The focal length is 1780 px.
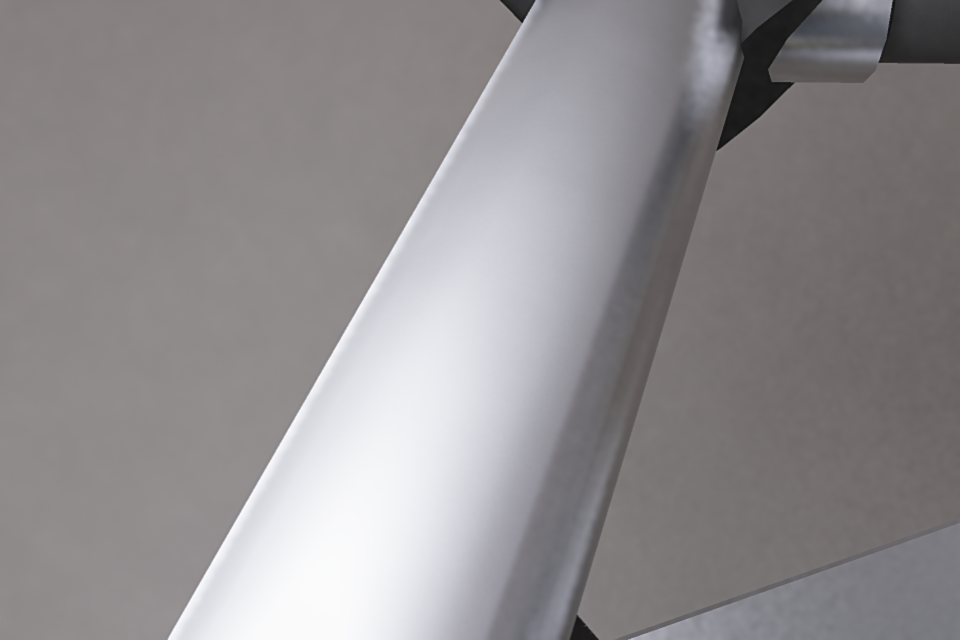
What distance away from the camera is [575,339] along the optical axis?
0.371 m

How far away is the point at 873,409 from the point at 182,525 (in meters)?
0.512

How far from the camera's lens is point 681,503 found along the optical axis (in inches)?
50.74

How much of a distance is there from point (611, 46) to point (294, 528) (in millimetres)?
212

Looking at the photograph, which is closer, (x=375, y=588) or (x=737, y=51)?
(x=375, y=588)

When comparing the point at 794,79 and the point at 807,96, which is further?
the point at 807,96

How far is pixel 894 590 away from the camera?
0.646m

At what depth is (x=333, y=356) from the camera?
374 mm

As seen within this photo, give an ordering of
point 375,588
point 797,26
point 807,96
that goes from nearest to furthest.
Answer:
point 375,588, point 797,26, point 807,96

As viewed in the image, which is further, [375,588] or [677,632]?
[677,632]

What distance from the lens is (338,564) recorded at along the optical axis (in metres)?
0.298

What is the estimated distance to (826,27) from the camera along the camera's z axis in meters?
0.581

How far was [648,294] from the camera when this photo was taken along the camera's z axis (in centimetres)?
41.1

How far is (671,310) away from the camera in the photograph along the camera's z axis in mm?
1341

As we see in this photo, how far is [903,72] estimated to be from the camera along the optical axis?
141.3 cm

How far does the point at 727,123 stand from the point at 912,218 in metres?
0.798

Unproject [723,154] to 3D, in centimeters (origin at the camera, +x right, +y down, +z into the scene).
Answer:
(18.9, -12.9, 138.6)

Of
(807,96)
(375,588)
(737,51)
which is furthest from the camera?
(807,96)

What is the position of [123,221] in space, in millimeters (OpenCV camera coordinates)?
(-272, -75, 1361)

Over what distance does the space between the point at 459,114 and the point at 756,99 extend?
31.30 inches

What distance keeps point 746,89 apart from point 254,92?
2.804 feet

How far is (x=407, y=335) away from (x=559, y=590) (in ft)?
0.210

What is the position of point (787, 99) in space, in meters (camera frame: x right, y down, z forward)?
(0.242, -0.174, 1.404)
